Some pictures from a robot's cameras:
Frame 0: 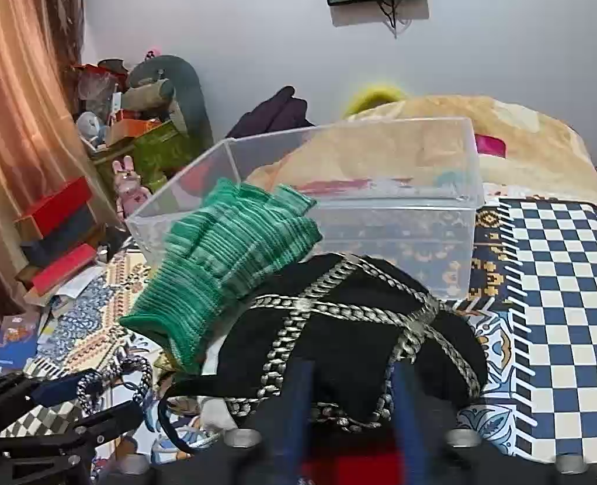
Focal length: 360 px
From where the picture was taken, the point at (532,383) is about 15 cm away.
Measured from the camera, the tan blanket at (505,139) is 68 cm away.
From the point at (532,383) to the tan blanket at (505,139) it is 69 cm.
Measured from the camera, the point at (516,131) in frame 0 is 68 cm away.
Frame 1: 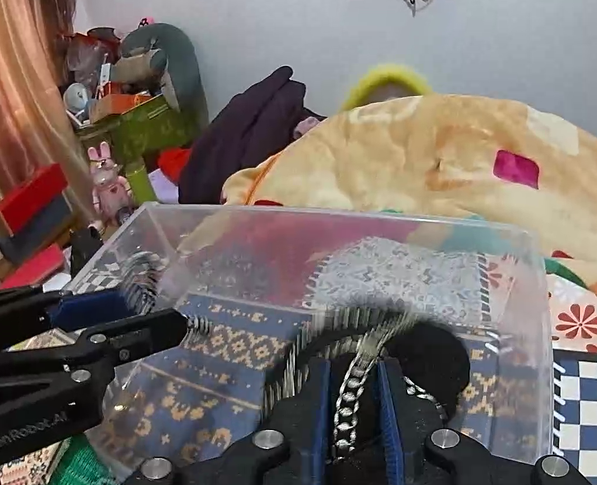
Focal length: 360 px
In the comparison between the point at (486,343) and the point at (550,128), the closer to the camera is the point at (486,343).
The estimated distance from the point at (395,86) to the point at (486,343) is 136 cm.
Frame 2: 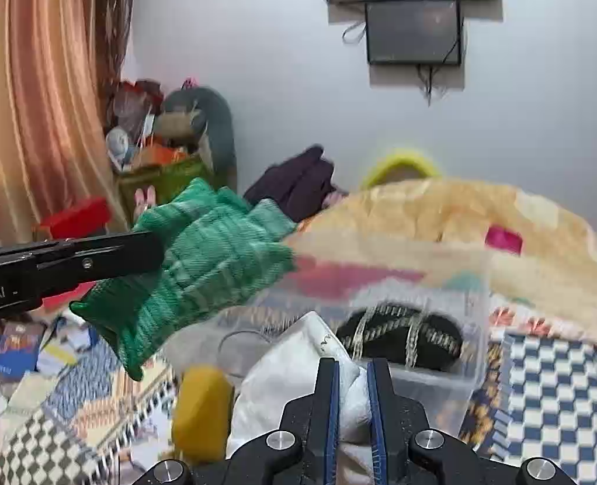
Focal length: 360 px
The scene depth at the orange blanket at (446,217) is 77 cm.
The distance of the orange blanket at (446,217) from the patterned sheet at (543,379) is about 58 cm.
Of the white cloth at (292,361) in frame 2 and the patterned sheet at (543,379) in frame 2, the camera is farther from the patterned sheet.
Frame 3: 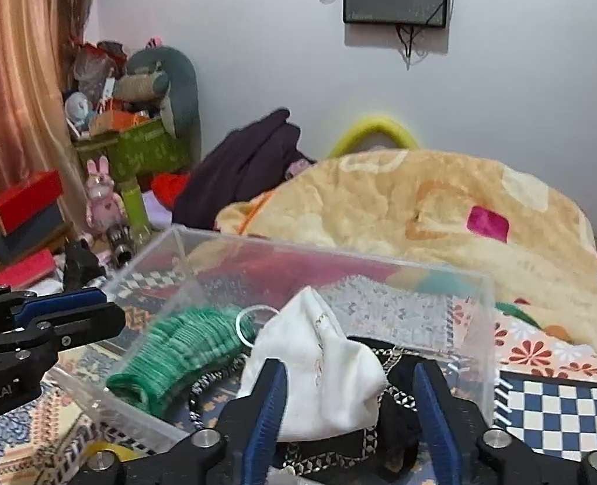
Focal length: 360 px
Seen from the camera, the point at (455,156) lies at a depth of 73 cm.
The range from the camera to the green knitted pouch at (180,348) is 24 cm.
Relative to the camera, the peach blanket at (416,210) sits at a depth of 68 cm.
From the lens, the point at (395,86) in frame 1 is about 132 cm away.
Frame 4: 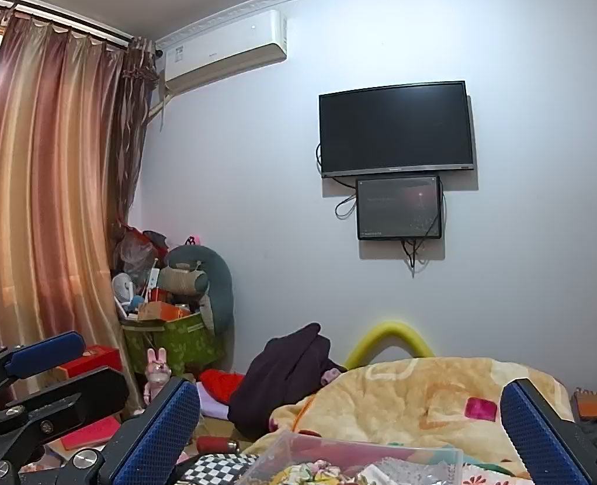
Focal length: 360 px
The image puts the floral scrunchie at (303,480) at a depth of 34 cm.
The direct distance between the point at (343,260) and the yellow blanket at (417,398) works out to 100 cm.
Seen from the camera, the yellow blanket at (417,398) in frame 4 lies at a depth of 85 cm.
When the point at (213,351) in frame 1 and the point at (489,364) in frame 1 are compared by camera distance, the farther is the point at (213,351) in frame 1.
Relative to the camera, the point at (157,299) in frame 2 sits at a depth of 16 cm.
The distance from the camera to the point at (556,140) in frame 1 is 54 cm.
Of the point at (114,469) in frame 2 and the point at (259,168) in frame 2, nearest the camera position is the point at (114,469) in frame 2.
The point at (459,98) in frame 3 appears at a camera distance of 127 cm.
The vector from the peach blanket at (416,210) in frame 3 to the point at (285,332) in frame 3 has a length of 55 cm.
